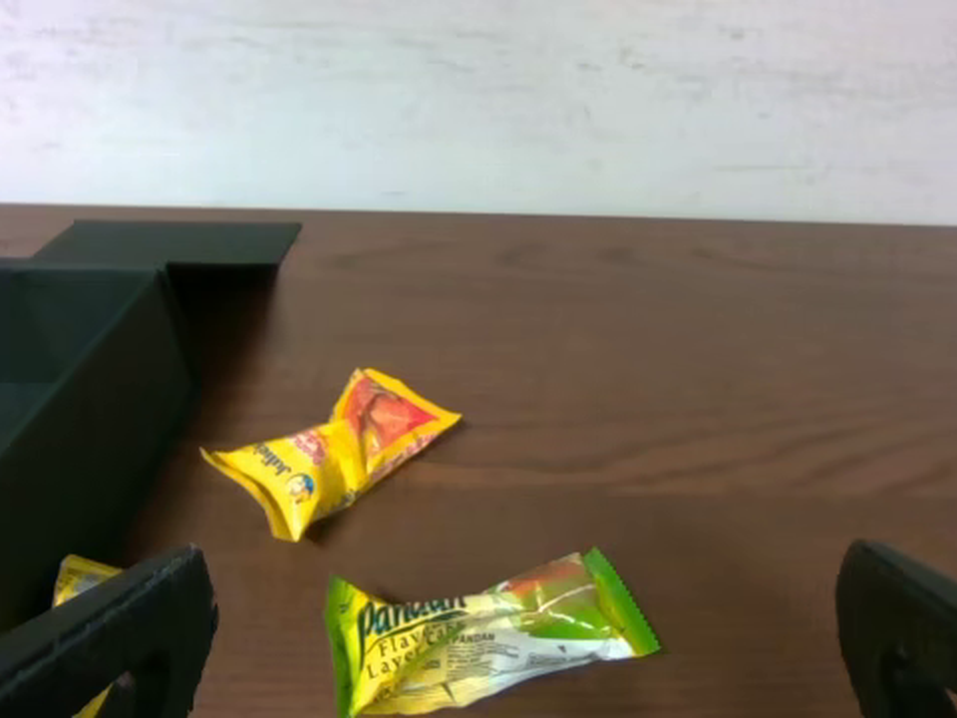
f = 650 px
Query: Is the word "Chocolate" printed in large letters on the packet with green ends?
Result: No, the large word on that packet is "Pandan".
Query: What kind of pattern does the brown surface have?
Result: wood grain
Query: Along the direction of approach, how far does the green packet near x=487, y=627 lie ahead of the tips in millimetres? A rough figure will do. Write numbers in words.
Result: one hundred nine millimetres
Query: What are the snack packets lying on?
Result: a brown wooden surface
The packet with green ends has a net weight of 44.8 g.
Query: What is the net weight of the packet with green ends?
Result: 44.8 g
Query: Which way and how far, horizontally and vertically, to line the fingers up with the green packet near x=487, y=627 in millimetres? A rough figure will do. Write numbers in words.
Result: left eleven millimetres, down one hundred twenty-four millimetres
